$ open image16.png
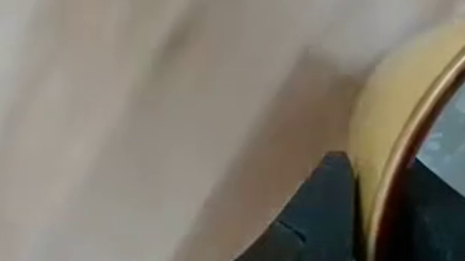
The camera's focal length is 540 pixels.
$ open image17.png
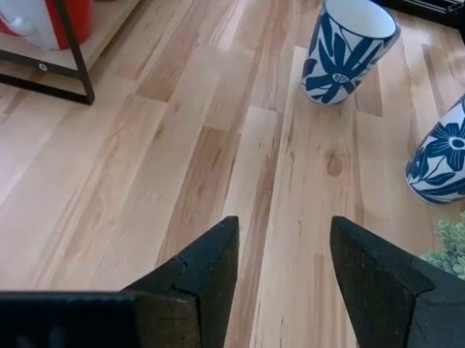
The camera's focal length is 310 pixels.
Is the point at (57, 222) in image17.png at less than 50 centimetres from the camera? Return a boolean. True
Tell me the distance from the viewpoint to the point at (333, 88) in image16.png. 20 centimetres
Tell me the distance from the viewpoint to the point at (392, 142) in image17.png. 38 centimetres
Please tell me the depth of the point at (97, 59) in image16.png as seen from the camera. 20 centimetres
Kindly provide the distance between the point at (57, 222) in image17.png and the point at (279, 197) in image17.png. 20 centimetres
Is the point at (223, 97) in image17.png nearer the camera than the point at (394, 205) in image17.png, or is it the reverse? The point at (394, 205) in image17.png
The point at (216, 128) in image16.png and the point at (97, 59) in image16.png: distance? 5 centimetres
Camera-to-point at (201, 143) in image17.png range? 34 centimetres
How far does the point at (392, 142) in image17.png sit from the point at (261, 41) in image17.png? 23 centimetres
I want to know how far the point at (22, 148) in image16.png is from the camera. 20 centimetres
